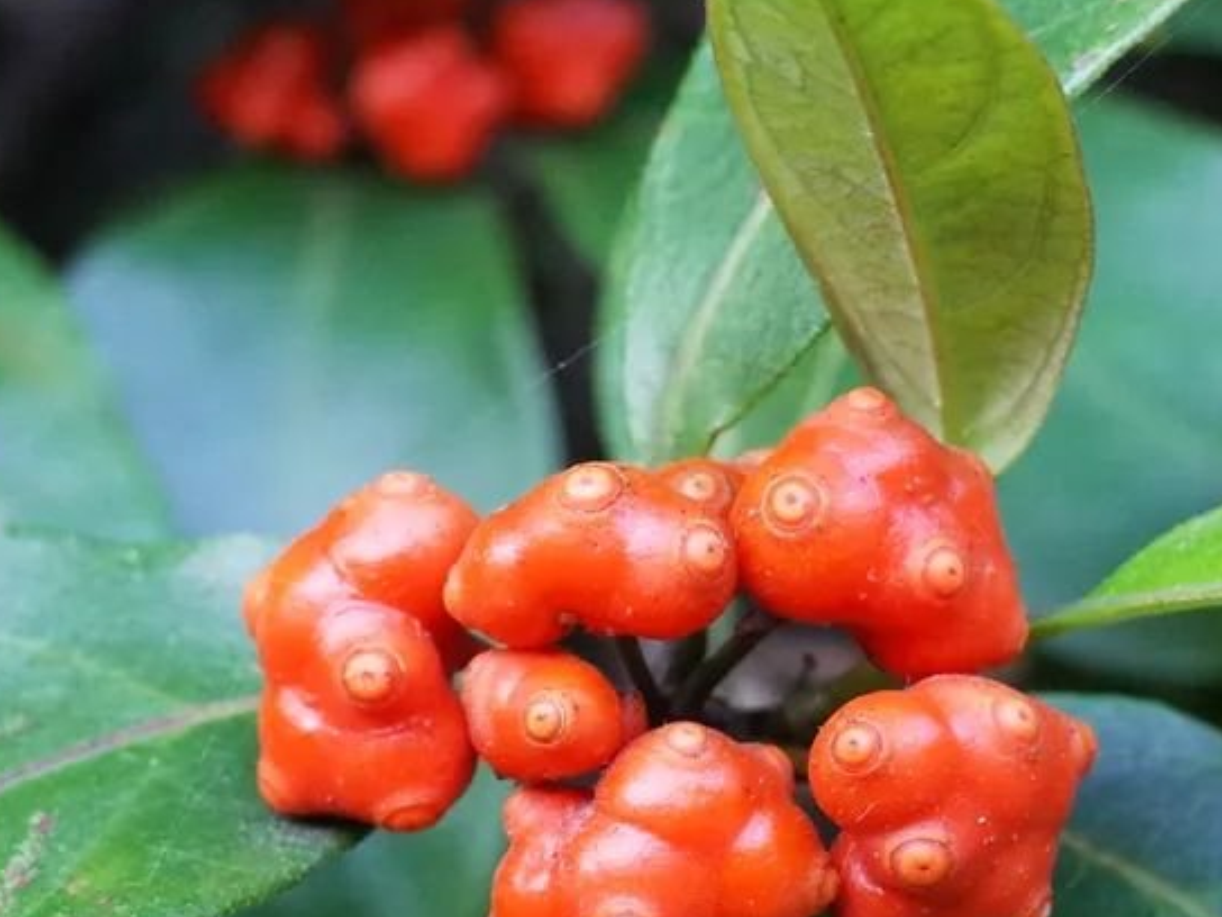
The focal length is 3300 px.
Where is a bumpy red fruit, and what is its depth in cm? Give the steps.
Location: (362, 659)
Endpoints: (353, 816), (385, 475)
Span in pixels = sqrt((385 - 353)^2 + (816 - 475)^2) = 342 px
Real span: about 1.5 cm
Depth = focal length * real span / span in pixels = 3300 * 1.5 / 342 = 14.5 cm
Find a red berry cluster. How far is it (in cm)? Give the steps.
Location: (679, 785)
Endpoints: (261, 657), (1090, 738)
Span in pixels = sqrt((1090 - 261)^2 + (738 - 657)^2) = 833 px
Real span: about 3.5 cm
Depth = focal length * real span / span in pixels = 3300 * 3.5 / 833 = 13.9 cm
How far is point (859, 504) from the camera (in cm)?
13.6
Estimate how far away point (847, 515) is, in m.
0.136
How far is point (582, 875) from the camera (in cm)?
13.4
